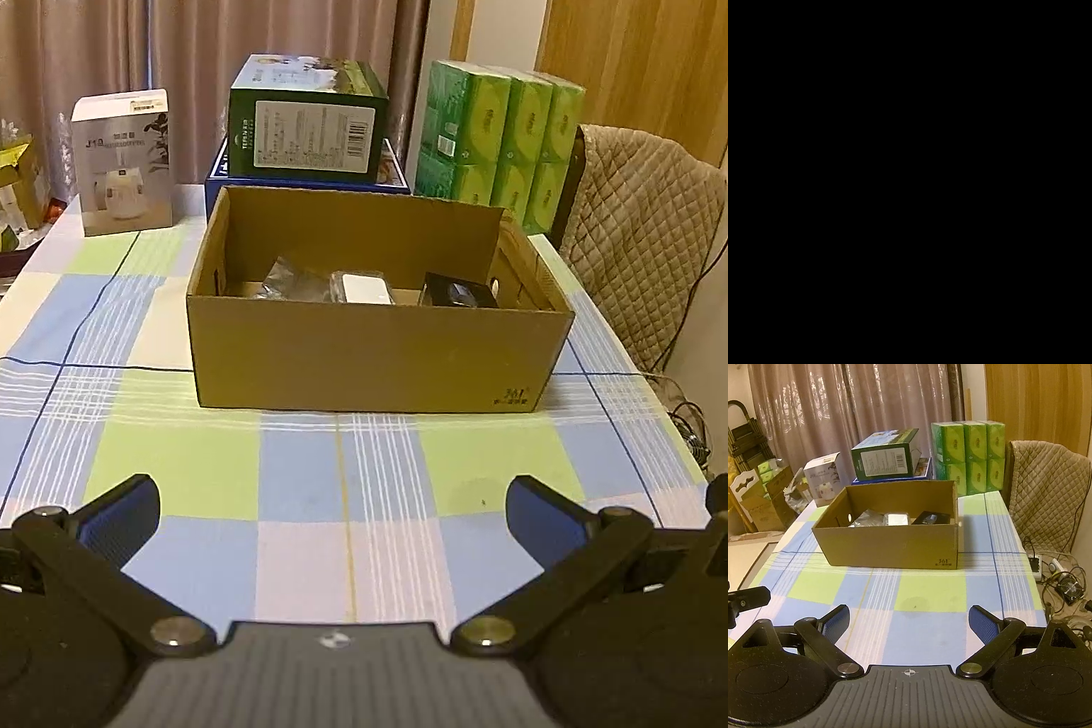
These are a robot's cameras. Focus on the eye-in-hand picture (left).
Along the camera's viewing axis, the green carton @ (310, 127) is 24 in out.
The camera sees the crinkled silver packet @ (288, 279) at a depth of 22 in.
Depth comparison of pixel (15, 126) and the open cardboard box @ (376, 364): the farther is pixel (15, 126).
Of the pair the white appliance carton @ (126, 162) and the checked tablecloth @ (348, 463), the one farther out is the white appliance carton.
